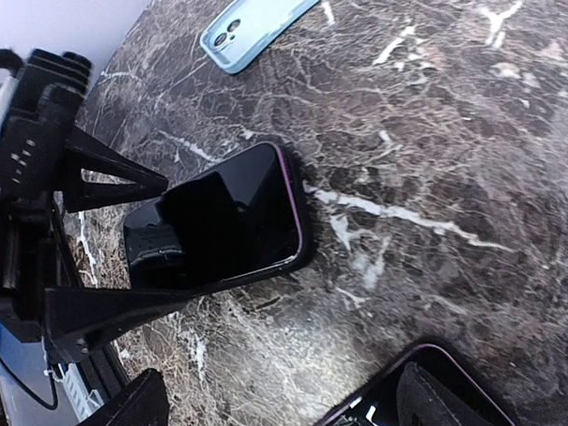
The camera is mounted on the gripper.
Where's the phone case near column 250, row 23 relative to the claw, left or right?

left

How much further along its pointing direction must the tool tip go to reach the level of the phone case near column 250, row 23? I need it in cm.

22.0

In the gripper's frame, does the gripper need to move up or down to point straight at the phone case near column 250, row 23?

up

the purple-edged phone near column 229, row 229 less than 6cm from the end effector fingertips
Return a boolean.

False

